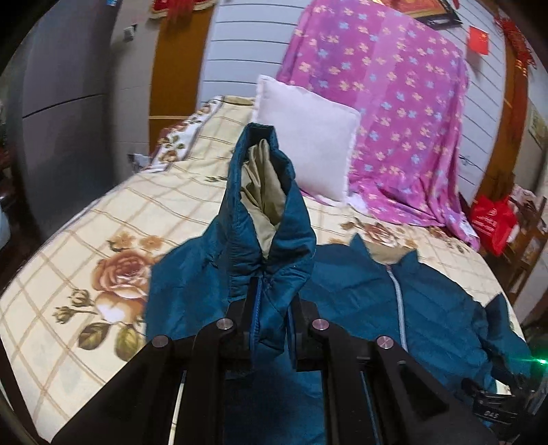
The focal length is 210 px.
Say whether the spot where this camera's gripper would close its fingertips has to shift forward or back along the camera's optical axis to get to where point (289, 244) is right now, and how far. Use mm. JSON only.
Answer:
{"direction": "back", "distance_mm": 19}

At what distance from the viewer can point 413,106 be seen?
658 mm

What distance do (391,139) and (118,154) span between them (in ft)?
5.643

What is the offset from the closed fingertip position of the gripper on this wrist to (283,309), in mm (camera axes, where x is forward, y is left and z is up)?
(-32, -5, -5)

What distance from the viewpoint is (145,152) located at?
1.140 metres

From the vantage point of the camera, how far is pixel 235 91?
2.917 feet

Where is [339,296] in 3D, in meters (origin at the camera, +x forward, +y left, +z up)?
(0.318, -0.107, -0.110)

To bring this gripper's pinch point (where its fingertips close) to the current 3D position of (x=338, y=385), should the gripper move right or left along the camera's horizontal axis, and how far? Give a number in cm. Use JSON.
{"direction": "right", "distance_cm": 1.9}

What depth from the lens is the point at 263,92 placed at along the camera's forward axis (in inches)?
23.81

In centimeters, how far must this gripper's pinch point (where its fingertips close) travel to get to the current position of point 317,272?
23.4

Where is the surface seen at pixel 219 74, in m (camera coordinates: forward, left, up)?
(0.839, 0.280, 0.799)

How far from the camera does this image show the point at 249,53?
764 mm

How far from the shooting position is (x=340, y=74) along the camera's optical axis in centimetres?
65.7

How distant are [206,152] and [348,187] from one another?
0.596 m

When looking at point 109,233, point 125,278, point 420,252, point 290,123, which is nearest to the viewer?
point 125,278

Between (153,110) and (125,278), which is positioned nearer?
(125,278)

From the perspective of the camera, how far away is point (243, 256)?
0.377ft

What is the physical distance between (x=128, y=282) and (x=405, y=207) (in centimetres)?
101.0

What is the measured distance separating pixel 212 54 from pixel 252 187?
1126 millimetres

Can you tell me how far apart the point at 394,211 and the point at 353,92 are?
1.746ft

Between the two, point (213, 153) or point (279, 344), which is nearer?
point (279, 344)

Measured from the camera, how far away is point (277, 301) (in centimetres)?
10.0

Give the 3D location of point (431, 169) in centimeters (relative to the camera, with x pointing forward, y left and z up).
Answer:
(77.1, -75.1, 28.6)

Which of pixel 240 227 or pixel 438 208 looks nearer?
pixel 240 227

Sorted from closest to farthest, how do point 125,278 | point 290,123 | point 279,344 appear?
point 279,344 → point 125,278 → point 290,123

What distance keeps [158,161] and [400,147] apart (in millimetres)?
1029

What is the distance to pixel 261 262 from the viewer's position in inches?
4.63
